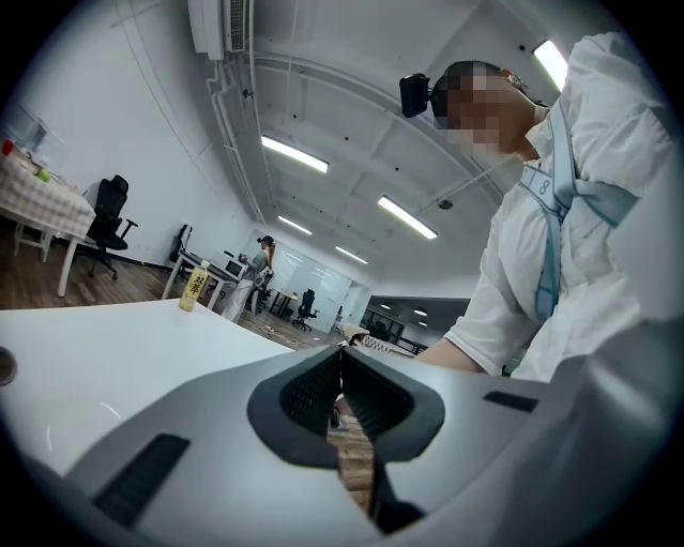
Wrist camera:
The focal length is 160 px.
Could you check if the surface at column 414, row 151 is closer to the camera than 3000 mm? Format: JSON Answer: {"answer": true}
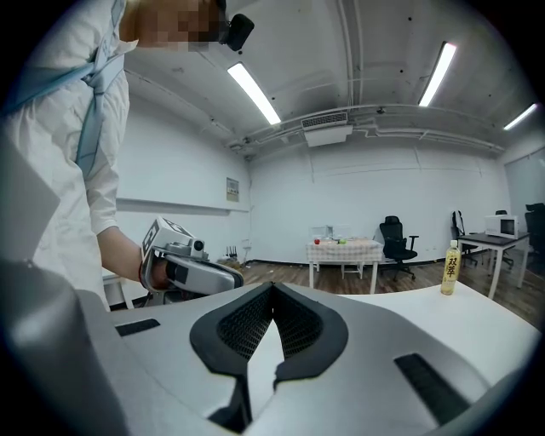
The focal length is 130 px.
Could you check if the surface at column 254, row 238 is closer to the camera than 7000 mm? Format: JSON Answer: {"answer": true}
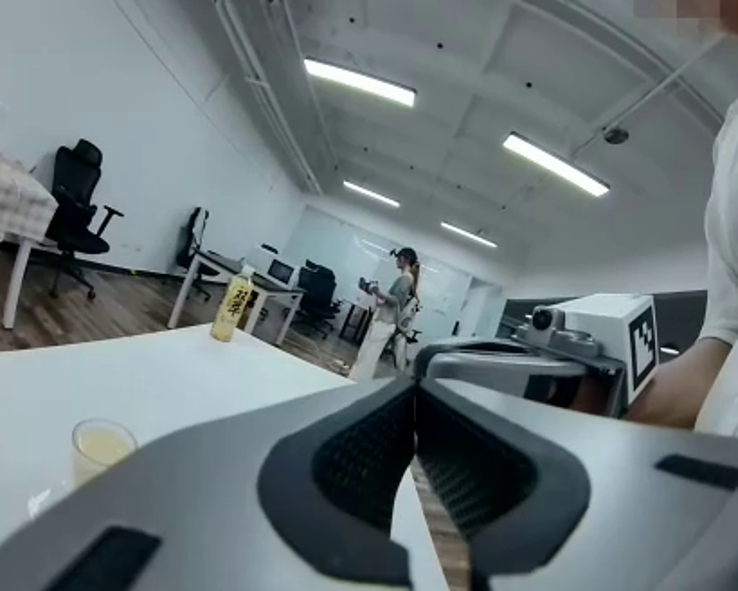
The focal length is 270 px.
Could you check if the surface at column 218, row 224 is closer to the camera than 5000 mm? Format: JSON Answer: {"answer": true}
